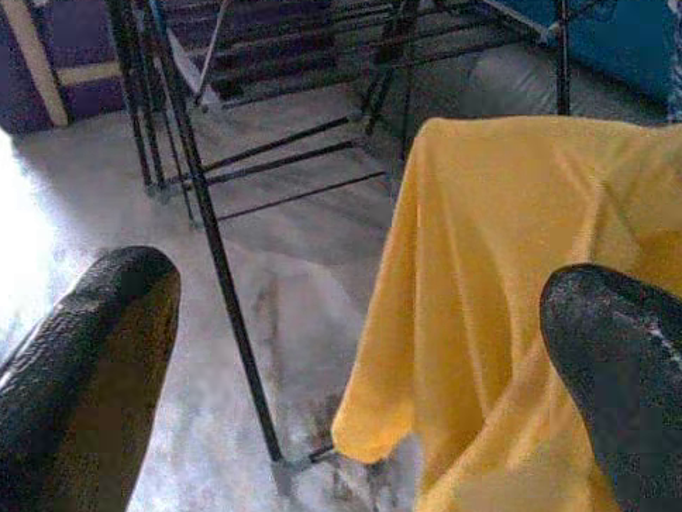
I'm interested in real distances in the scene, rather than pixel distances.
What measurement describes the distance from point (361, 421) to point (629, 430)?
0.432m

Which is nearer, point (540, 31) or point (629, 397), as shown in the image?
point (629, 397)

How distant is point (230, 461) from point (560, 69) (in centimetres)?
73.2

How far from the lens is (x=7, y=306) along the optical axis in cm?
105.8

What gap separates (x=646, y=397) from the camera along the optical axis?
7.3cm

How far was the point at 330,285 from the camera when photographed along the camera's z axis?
1091 mm

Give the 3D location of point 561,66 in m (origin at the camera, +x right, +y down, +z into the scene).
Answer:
(0.306, -0.263, 0.801)

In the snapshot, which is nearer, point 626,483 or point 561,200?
point 626,483

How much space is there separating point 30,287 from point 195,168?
0.660m

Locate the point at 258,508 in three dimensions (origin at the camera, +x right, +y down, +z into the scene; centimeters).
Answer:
(-11.4, 34.9, 79.9)

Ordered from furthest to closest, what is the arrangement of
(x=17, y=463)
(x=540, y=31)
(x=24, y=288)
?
(x=24, y=288), (x=540, y=31), (x=17, y=463)

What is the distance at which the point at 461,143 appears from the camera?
0.304 m

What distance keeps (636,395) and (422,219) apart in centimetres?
26.2

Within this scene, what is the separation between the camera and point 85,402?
64mm

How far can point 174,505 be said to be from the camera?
2.622 feet

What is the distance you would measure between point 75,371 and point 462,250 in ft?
0.877

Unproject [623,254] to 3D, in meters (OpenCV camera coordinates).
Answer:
(0.094, -0.001, 0.194)

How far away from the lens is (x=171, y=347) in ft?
0.325

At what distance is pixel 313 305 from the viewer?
3.464 ft

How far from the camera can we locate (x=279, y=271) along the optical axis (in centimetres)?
111.8

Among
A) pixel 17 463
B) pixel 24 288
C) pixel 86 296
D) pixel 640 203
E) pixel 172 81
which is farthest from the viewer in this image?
pixel 24 288

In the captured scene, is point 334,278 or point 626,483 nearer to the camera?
point 626,483

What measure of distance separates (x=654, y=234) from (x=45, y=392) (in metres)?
0.192
